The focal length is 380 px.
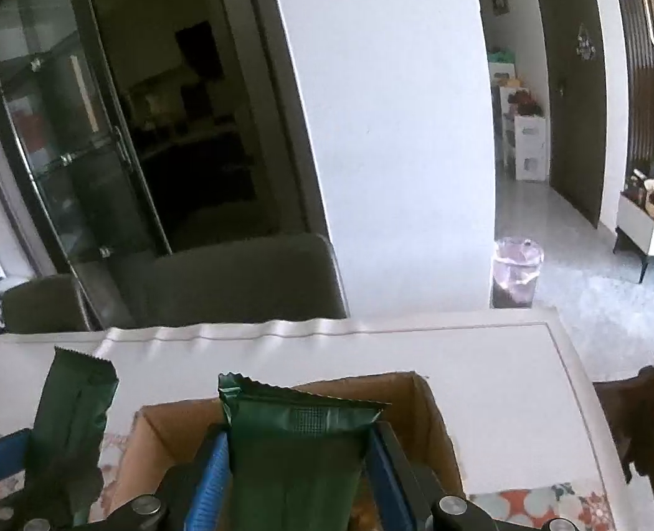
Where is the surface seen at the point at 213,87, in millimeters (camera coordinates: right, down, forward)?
(-432, -733, 1384)

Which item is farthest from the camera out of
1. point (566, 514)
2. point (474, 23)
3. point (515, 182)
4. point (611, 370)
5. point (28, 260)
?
point (515, 182)

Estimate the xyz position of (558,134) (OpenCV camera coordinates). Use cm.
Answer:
(192.4, -116.7, 266.8)

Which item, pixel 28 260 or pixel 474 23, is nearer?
pixel 474 23

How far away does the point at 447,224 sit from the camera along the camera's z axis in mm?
1303

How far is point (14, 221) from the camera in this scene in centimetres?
146.7

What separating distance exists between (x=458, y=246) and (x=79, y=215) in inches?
66.52

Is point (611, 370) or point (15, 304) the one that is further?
point (611, 370)

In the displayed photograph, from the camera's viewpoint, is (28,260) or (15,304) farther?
(28,260)

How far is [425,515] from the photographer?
6.9 cm

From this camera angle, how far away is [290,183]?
144.3 cm

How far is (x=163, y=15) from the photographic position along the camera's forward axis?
121.1 centimetres

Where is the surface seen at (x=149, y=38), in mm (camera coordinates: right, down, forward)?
(-689, -973, 1259)

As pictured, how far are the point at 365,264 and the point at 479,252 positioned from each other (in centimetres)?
43.2

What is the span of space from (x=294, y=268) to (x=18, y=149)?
171.9cm

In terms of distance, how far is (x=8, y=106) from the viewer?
1.26 metres

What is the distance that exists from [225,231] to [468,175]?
3.460 ft

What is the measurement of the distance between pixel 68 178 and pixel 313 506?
1892mm

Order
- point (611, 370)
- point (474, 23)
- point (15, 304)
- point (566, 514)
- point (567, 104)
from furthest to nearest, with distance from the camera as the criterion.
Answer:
point (567, 104)
point (611, 370)
point (474, 23)
point (15, 304)
point (566, 514)

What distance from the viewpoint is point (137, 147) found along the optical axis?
1.41 metres

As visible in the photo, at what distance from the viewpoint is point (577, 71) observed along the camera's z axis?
2.10 meters

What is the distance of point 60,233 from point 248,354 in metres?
1.68

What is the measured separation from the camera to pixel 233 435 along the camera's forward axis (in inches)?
4.25
